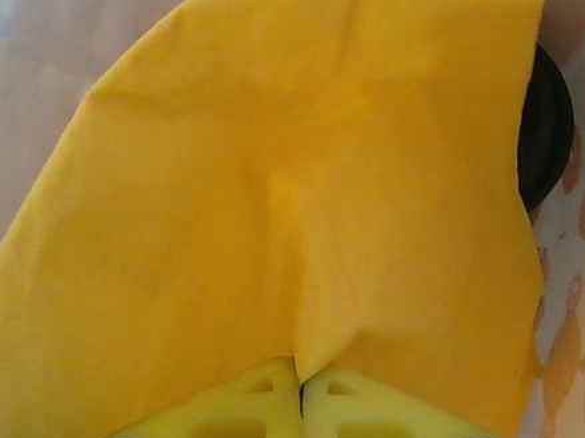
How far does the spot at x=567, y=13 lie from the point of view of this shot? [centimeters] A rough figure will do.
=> about 17 centimeters
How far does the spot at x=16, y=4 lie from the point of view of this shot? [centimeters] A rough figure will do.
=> about 10 centimeters
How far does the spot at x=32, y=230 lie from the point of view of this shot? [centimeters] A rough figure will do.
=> about 8 centimeters
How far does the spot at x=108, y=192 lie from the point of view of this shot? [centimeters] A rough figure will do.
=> about 8 centimeters
